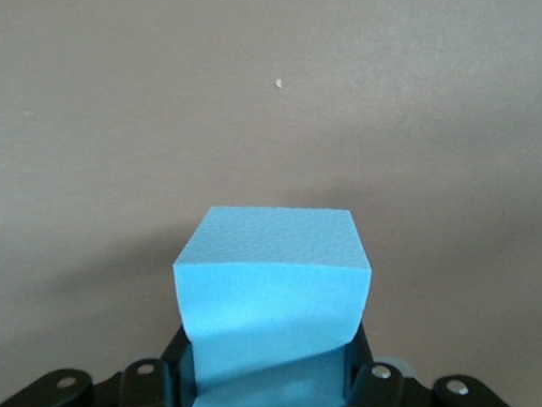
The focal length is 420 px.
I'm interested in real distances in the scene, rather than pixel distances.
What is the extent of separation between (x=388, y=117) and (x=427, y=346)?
164mm

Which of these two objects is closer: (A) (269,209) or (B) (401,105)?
(A) (269,209)

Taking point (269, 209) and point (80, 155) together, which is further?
point (80, 155)

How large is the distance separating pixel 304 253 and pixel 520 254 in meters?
0.24

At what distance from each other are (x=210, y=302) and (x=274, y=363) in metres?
0.03

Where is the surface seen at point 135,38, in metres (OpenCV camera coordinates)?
(-0.080, -0.098, 0.249)

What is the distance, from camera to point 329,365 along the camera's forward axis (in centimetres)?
13.2

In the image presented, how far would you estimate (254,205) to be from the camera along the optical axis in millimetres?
266

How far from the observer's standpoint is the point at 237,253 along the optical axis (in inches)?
5.18

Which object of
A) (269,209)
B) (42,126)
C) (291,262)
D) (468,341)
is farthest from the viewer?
(468,341)

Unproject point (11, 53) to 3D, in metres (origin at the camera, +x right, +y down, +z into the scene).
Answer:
(-0.148, -0.086, 0.244)

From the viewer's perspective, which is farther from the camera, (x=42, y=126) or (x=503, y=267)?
(x=503, y=267)

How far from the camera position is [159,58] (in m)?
0.25

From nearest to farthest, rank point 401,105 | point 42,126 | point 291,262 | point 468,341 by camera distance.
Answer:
point 291,262, point 42,126, point 401,105, point 468,341

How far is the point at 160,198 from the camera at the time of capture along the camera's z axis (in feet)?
0.85

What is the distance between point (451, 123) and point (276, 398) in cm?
22.1

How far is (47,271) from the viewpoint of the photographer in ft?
0.84

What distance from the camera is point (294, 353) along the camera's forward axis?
13.2 centimetres

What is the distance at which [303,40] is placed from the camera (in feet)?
0.85

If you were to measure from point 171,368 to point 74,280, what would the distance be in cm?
16.3

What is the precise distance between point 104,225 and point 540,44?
12.63 inches

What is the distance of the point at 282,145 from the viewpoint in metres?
0.27

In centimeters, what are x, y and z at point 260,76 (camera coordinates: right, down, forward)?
(-0.6, -8.0, 25.9)
